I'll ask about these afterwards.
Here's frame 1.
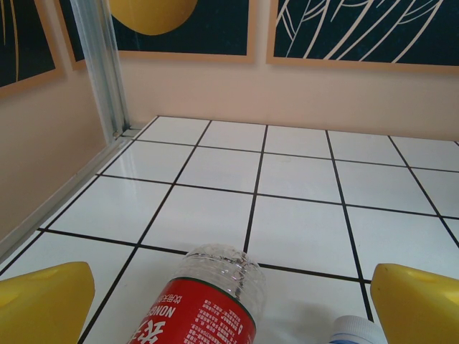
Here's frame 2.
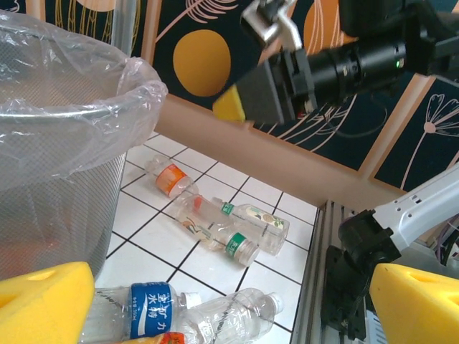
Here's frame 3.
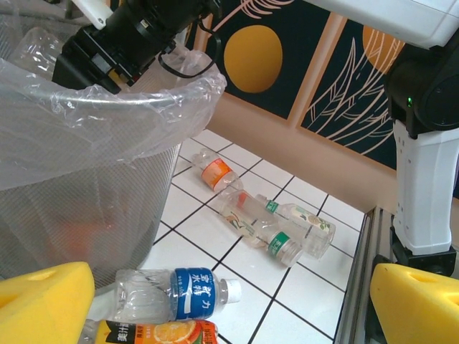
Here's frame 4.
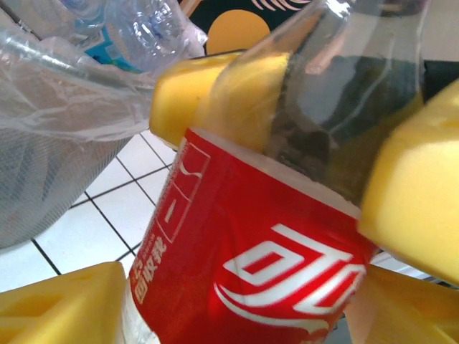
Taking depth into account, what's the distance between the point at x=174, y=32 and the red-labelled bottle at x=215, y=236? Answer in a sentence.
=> From the point at x=174, y=32 to the red-labelled bottle at x=215, y=236 it is 282 millimetres.
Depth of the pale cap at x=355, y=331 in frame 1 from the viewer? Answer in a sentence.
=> The pale cap at x=355, y=331 in frame 1 lies at roughly 162 millimetres from the camera.
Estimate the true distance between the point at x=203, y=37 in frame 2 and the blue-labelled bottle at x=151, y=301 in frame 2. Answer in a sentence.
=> The straight-line distance between the point at x=203, y=37 in frame 2 and the blue-labelled bottle at x=151, y=301 in frame 2 is 676 millimetres.
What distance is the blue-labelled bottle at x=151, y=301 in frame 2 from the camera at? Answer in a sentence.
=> The blue-labelled bottle at x=151, y=301 in frame 2 is at a depth of 331 millimetres.
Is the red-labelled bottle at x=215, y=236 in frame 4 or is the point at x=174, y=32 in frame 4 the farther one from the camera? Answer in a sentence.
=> Of the red-labelled bottle at x=215, y=236 in frame 4 and the point at x=174, y=32 in frame 4, the one sitting further away is the point at x=174, y=32 in frame 4.
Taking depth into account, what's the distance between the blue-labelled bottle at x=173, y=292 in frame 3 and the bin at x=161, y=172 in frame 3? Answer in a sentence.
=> The bin at x=161, y=172 in frame 3 lies at a distance from the blue-labelled bottle at x=173, y=292 in frame 3 of about 148 millimetres.
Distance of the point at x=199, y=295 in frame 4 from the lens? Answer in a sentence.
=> The point at x=199, y=295 in frame 4 has a depth from the camera of 63 millimetres.
